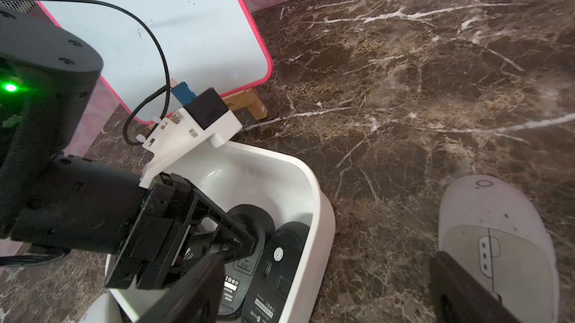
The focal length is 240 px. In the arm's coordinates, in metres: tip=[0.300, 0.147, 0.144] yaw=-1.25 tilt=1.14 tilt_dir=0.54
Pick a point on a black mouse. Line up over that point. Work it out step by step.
Black mouse: pixel (251, 215)
Going straight down, the gripper lands at: (391, 293)
Offset right in the picture ≈ -0.124 m
Offset up in the picture ≈ 0.062 m
Picture right, in the arm's axes = (cos(yaw), sin(yaw)) = (cos(-1.25), sin(-1.25)) = (0.315, -0.949)
Picture up, in the arm's axes = (-sin(yaw), cos(yaw)) = (0.949, 0.315)
Move = offset right · picture right + offset up · picture up = -0.124 · (0.315, -0.949) + 0.062 · (0.949, 0.315) = (0.020, 0.137) m
Goal = tip + move = (0.300, 0.147) + (0.020, 0.137) = (0.320, 0.284) m
Length of the move = √(0.020² + 0.137²) = 0.138 m
Lined up to begin with (within 0.02 m)? 0.138 ≥ 0.02, so no
